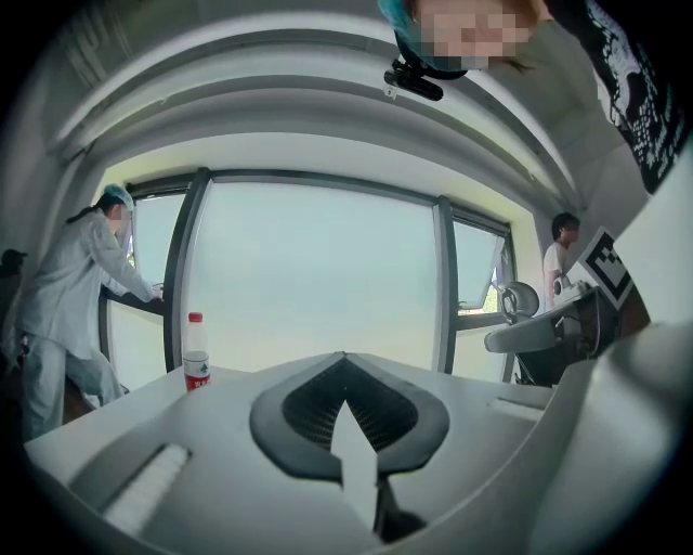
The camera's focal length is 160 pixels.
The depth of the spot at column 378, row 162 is 79.3 centimetres.
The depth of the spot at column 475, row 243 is 128.2 centimetres.
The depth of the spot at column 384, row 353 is 91.8 centimetres.
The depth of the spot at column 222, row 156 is 68.8 centimetres.
